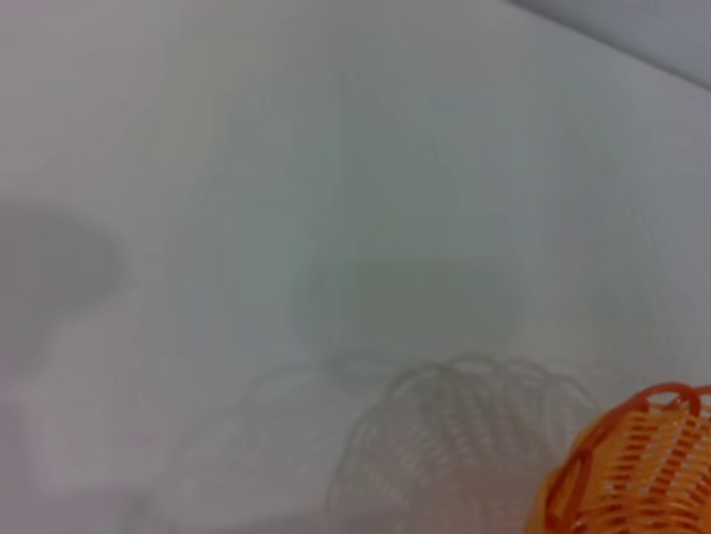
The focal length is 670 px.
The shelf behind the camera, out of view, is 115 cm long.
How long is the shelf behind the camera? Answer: The shelf behind the camera is 115 cm long.
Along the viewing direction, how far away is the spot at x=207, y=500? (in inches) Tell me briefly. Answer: Depth: 8.0 inches.
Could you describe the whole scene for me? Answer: An orange woven basket with a looped, reddish rim pokes into the lower right corner. The rest of the view is mostly a plain, pale grey surface with soft shadows, including lacy ones that echo the basket's weave. A darker line crosses the top right corner.
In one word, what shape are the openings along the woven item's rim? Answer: Loops
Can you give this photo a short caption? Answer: Woven basket casting looped shadows
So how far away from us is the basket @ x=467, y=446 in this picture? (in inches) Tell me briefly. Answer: About 10.5 inches.
